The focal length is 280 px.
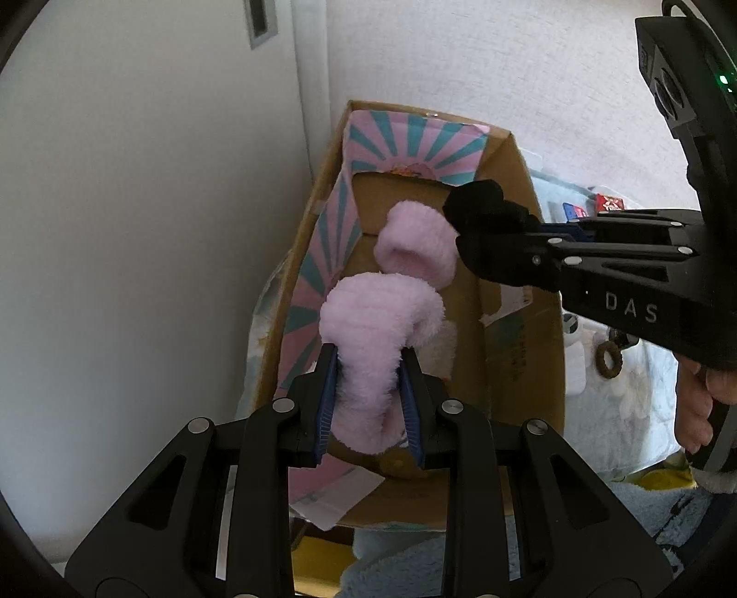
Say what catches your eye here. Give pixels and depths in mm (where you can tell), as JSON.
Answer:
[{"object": "cardboard box", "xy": [516, 184], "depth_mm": 222}, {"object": "fluffy pink band", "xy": [380, 322]}]

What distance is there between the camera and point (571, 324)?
0.855 feet

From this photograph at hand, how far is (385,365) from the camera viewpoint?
0.354 ft

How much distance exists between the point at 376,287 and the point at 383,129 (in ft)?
0.713

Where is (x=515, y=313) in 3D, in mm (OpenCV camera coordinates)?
(119, 6, 203)

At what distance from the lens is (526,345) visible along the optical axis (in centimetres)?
18.5

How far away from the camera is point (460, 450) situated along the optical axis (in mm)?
58

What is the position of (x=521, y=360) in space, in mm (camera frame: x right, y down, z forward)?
(118, 41, 190)

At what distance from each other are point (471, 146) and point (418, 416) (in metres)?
0.290

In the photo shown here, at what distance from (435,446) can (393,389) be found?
4.6 centimetres

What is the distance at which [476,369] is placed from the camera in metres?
0.236

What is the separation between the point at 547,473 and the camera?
4.7 centimetres

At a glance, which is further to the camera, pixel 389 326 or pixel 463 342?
pixel 463 342

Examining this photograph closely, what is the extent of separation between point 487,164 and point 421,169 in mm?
79

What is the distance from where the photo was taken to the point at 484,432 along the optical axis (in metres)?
0.063

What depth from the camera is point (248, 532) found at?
3.7cm

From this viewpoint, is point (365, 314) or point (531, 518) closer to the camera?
point (531, 518)

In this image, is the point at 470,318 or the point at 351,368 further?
the point at 470,318
